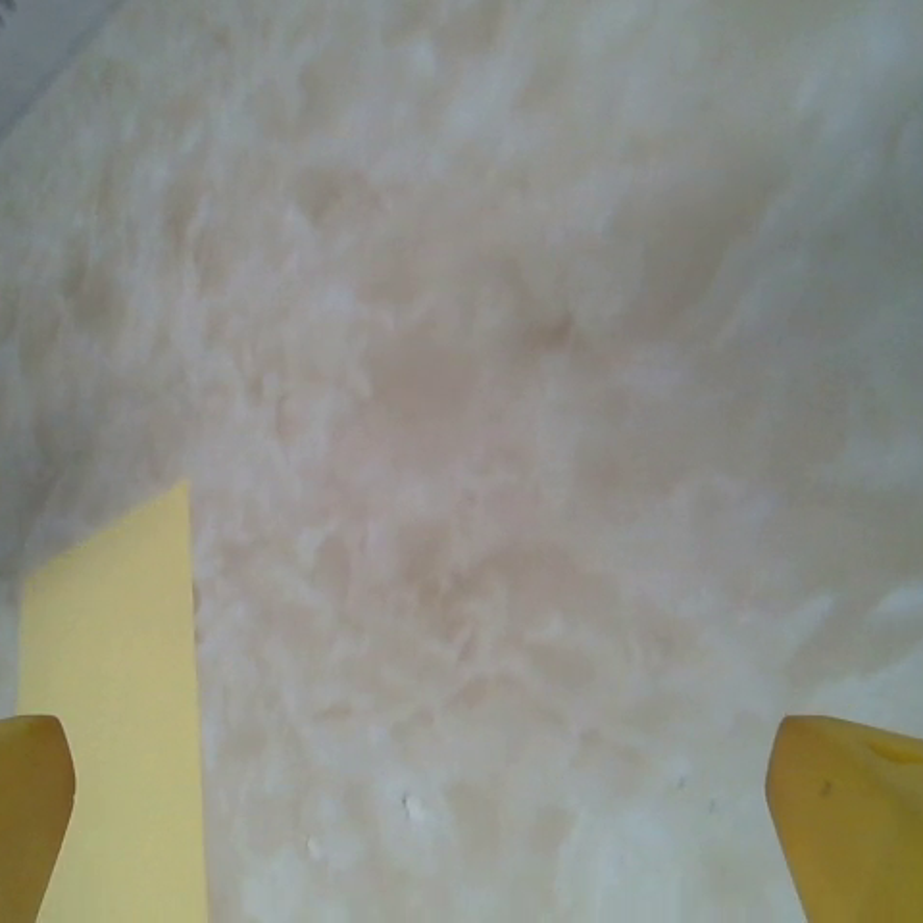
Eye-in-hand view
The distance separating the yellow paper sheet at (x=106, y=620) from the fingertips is three hundred forty-two millimetres.
